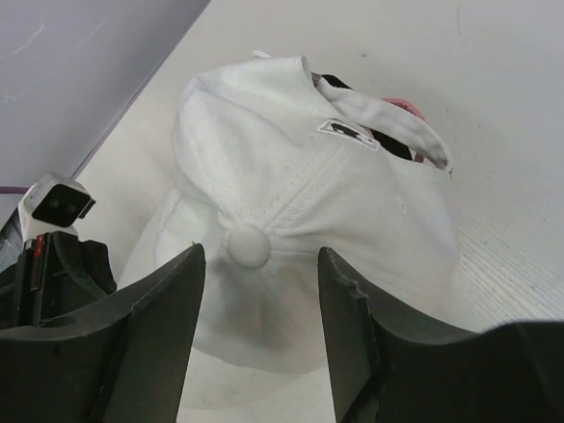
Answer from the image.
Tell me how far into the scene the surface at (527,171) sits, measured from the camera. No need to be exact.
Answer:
Roughly 374mm from the viewpoint.
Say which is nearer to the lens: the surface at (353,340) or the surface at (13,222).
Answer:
The surface at (353,340), it seems.
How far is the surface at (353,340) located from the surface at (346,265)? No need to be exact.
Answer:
It's about 43mm.
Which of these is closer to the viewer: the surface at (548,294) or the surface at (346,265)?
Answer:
The surface at (346,265) is closer to the camera.
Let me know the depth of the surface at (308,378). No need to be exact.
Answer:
The camera is 426mm from the surface at (308,378).
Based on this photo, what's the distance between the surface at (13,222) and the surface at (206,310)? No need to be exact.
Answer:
It comes to 663mm.
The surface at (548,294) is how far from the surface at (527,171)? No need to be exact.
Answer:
Looks like 119mm.
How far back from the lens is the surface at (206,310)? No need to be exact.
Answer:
Around 181mm.
